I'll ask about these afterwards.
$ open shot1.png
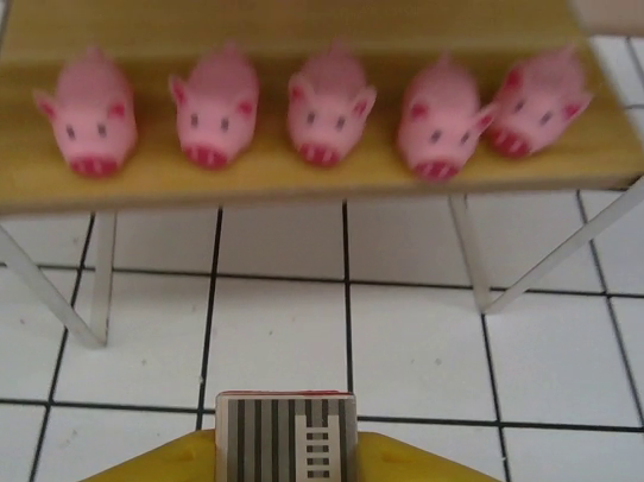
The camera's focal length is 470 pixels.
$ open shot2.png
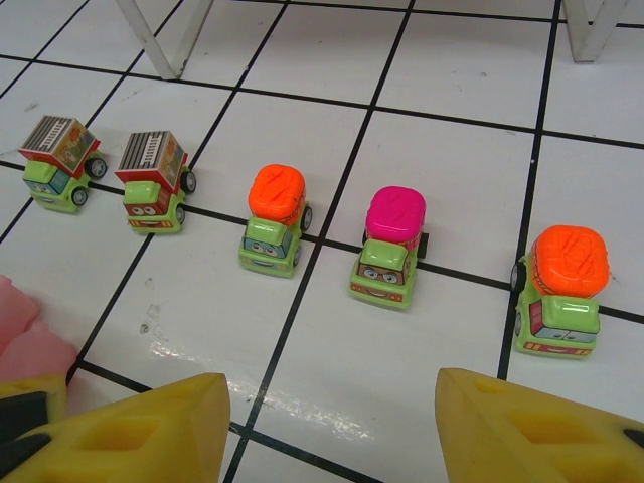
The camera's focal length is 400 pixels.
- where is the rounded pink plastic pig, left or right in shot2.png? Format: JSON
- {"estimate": "left"}
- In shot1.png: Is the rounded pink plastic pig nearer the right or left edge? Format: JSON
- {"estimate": "left"}
